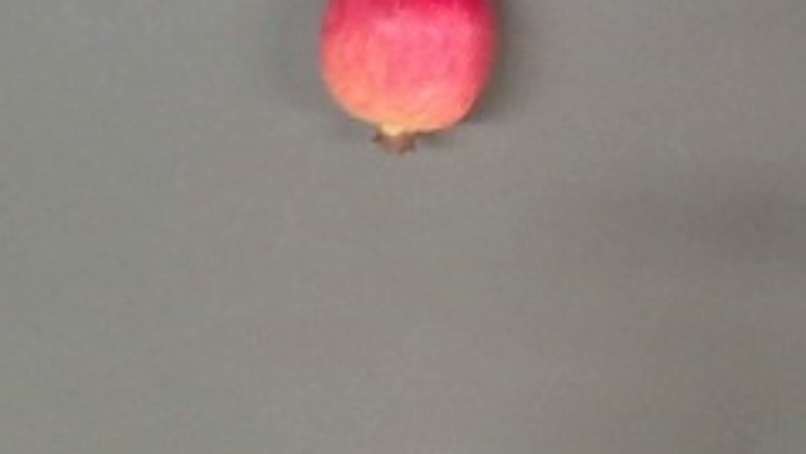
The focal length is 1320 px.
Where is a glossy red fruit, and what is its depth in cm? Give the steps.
Pixel: (411, 22)
Edge pixels: (323, 52), (492, 52)
Apparent span = 492 - 323 = 169 px
Real span ~ 7.2 cm
Distance from the camera = focal length * real span / apparent span = 1320 * 7.2 / 169 = 56.2 cm
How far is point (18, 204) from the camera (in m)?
0.66
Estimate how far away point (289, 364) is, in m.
0.67
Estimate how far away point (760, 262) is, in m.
0.63
